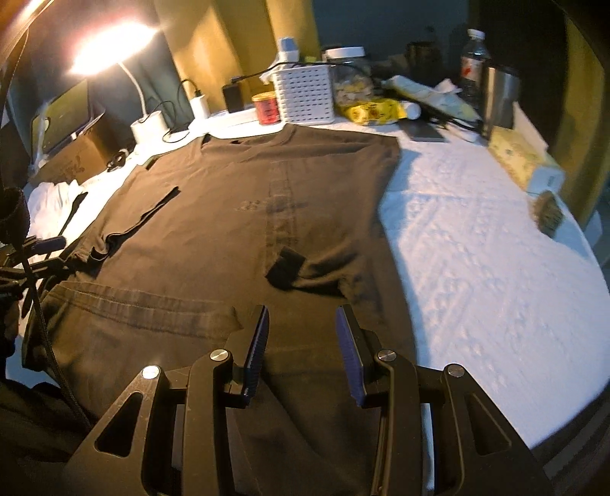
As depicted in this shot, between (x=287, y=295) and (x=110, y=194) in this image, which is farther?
(x=110, y=194)

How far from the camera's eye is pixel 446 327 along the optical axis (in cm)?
14.2

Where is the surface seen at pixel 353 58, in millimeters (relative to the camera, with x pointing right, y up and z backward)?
(85, 317, -291)

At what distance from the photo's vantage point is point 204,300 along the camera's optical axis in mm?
181

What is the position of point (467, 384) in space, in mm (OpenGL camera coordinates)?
(55, -45, -54)

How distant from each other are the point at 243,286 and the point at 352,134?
0.27 meters

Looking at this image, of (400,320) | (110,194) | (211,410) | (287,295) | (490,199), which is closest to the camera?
(211,410)

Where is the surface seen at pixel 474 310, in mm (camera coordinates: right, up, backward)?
(135, -48, -144)

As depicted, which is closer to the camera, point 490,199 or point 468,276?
point 468,276

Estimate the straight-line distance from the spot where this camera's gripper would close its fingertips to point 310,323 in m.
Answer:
0.04

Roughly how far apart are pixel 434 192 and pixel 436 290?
12.8 cm

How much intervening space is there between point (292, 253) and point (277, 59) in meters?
0.40

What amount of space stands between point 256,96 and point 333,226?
35.5 centimetres

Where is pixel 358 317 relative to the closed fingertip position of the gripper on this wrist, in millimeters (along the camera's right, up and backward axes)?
(37, -10, -21)

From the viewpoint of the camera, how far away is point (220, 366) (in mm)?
69

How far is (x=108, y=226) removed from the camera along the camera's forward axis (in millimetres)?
270

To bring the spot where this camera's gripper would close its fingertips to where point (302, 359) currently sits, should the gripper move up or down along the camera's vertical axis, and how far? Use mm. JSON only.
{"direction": "down", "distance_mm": 35}

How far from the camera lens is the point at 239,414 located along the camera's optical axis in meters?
0.12

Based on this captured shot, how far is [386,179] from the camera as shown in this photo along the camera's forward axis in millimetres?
238

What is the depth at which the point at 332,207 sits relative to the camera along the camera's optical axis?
0.23 metres

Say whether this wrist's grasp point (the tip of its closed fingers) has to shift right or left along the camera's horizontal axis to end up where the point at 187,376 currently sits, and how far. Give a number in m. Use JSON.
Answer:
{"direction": "left", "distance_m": 0.042}

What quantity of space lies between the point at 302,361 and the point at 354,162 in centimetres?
23.4

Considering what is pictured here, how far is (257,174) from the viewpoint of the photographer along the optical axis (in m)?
0.29

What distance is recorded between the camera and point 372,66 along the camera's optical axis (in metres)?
0.51

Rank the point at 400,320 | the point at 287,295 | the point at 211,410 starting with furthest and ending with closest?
the point at 287,295 → the point at 400,320 → the point at 211,410

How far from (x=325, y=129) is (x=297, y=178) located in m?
0.13

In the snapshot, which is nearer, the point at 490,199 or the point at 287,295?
the point at 287,295
